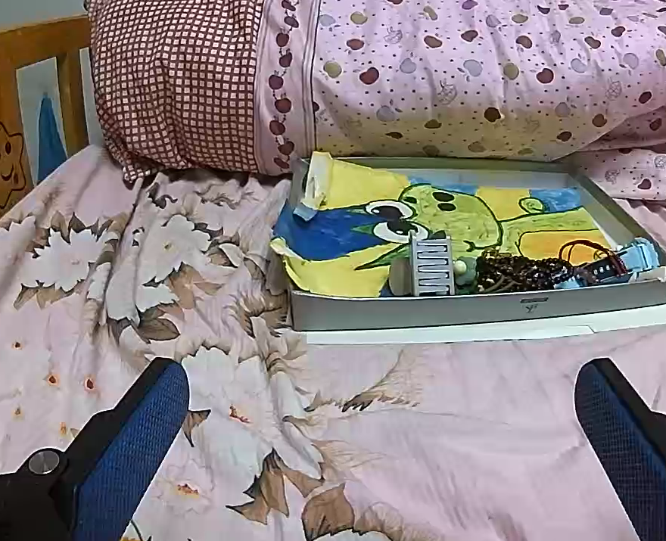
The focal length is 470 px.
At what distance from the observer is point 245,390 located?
0.29m

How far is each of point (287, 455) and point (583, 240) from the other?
1.229ft

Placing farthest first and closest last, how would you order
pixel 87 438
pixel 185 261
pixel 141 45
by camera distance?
1. pixel 141 45
2. pixel 185 261
3. pixel 87 438

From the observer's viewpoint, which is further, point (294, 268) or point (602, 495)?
point (294, 268)

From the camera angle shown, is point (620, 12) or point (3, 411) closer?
point (3, 411)

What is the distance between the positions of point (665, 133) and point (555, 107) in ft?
0.74

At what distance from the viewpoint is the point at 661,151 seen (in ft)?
1.67

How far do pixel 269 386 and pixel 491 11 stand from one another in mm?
459

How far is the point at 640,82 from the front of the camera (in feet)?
1.31

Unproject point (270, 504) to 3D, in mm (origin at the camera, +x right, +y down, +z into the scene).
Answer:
(-33, 118, 213)

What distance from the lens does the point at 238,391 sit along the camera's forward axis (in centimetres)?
28.5

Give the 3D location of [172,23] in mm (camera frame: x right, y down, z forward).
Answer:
(-190, -275, 456)

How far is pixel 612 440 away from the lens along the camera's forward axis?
8.2 centimetres

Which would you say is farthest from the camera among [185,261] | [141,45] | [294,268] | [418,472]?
[141,45]

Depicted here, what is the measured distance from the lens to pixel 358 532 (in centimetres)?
20.0

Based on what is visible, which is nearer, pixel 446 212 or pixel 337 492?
pixel 337 492

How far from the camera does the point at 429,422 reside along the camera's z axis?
0.26 meters

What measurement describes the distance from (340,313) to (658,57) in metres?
0.45

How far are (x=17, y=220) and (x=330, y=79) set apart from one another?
1.132ft

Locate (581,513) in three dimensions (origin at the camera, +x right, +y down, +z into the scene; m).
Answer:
(0.128, 0.135, 0.199)

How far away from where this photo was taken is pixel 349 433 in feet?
0.83

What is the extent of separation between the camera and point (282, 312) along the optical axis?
0.35 m
